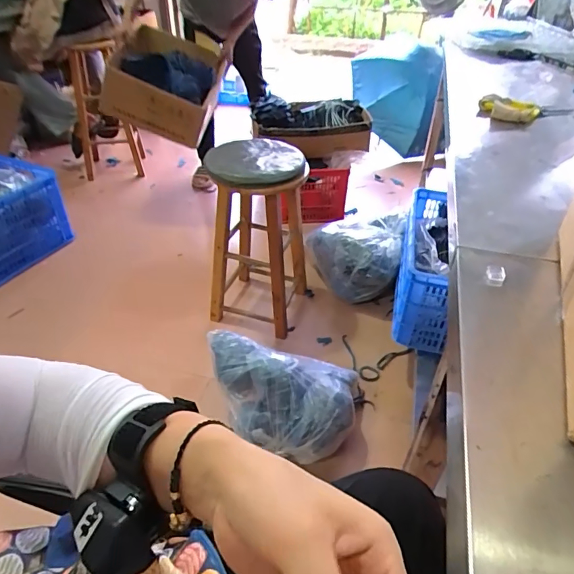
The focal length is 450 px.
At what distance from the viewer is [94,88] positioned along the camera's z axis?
2460mm

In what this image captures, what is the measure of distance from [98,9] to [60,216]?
1021 millimetres

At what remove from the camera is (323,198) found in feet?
7.013

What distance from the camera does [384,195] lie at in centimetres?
255.3

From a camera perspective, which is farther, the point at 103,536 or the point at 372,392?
the point at 372,392

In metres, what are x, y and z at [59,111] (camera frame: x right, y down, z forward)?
(-1.236, -0.950, 2.413)

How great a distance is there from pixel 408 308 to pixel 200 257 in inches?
43.14

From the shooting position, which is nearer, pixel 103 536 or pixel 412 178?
pixel 103 536

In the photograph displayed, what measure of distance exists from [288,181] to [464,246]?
2.469ft

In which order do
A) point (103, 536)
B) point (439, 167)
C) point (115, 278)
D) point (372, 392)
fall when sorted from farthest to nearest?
point (439, 167), point (115, 278), point (372, 392), point (103, 536)

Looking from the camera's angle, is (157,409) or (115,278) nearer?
(157,409)

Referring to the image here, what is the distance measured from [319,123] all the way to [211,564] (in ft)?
6.488

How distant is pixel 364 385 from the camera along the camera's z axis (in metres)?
1.423

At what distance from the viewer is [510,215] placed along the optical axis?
2.012ft

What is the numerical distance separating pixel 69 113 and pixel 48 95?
0.411 feet

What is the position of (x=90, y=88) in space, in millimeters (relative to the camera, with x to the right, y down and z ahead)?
(-1055, -1065, 2392)

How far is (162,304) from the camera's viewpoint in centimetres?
196.7

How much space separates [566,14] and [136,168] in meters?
2.236

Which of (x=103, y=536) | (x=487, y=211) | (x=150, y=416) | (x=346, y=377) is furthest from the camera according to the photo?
(x=346, y=377)

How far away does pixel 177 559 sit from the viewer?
0.431 m

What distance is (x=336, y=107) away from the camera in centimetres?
205.6

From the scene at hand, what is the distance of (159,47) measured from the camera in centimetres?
199.3

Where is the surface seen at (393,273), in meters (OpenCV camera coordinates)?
(0.374, -0.046, 1.566)
